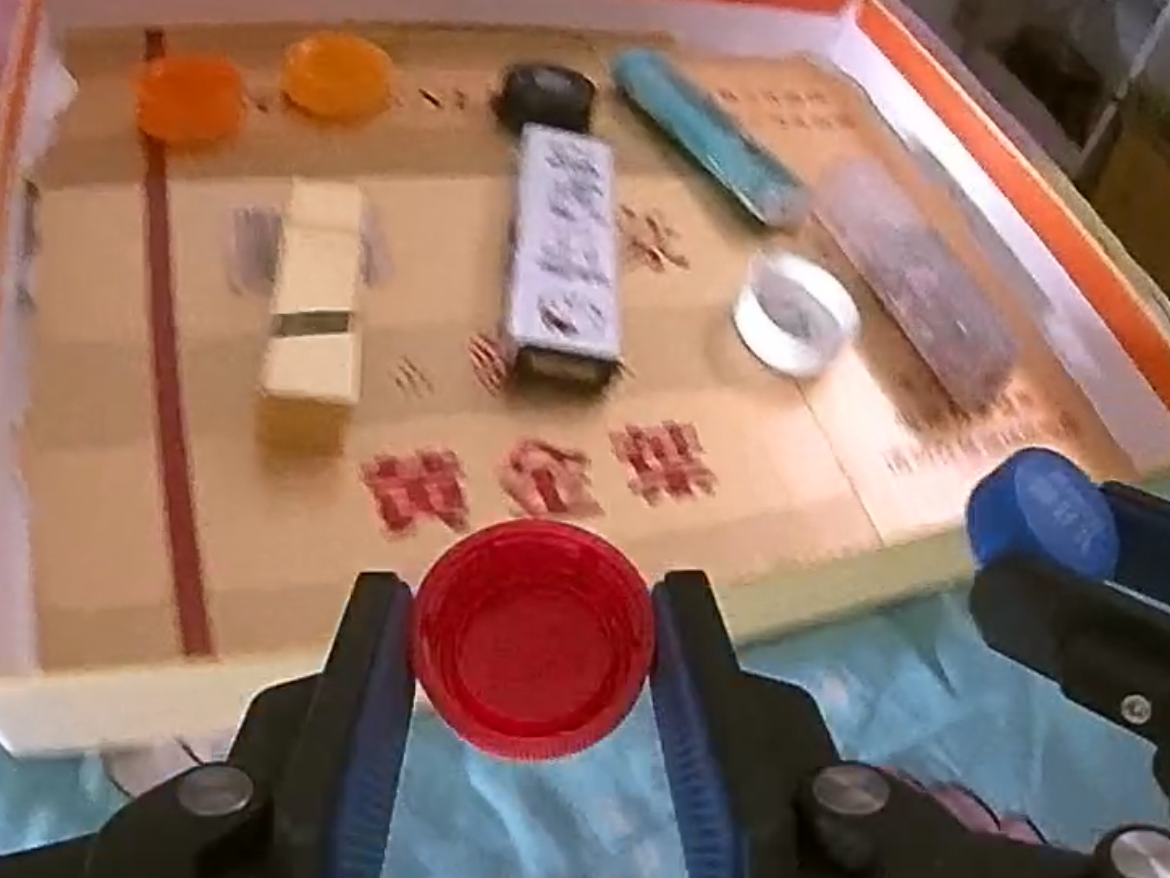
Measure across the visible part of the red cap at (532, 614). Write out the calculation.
Physical size: about 3.0 cm
Endpoints: (532, 521), (532, 759)
Size in the image = 759 - 521 = 238 px
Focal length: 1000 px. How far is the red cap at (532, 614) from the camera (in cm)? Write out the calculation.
Distance = focal length * physical size / size in the image = 1000 * 3.0 / 238 = 12.6 cm
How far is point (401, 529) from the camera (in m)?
0.19
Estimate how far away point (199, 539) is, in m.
0.18
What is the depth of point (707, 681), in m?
0.09
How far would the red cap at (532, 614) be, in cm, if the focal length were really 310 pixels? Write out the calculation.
Distance = focal length * physical size / size in the image = 310 * 3.0 / 238 = 3.9 cm
